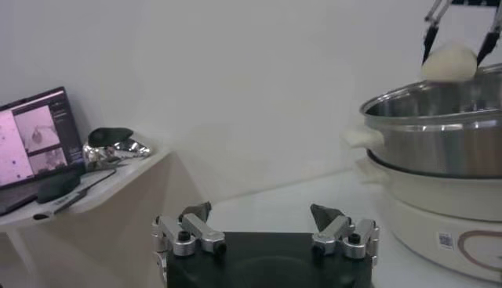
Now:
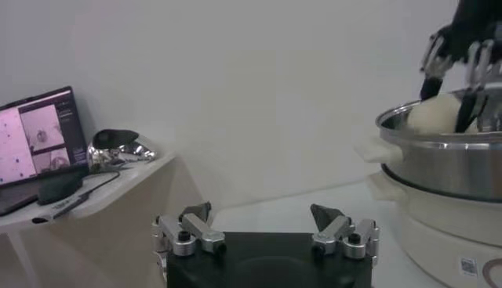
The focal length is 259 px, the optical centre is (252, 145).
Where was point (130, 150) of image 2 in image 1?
[125, 147]
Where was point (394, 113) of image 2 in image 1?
[378, 101]
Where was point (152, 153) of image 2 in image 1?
[147, 150]
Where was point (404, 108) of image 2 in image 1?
[387, 96]
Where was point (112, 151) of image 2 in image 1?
[108, 149]
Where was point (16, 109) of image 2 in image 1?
[10, 111]
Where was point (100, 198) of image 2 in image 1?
[97, 194]
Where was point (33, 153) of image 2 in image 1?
[29, 155]
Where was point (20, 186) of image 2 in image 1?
[18, 187]
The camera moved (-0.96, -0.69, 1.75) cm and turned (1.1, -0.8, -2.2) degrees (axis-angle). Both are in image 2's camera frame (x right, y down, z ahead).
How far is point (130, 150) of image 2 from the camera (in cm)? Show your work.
Same point in image 1: (125, 147)
Lens distortion: small
With the camera's turn undone = (125, 147) rotated by (-1.1, 0.8, 2.2) degrees = (129, 147)
Shift in y = 147 - 150 = -3 px, too small to triangulate
Estimated depth ~ 71.3 cm
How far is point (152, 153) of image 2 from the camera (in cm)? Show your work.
Same point in image 1: (147, 150)
Lens distortion: small
With the camera's turn undone = (147, 150) rotated by (-1.1, 0.8, 2.2) degrees = (151, 151)
Shift in y = 151 - 153 = -2 px, too small to triangulate
Estimated depth ~ 70.8 cm
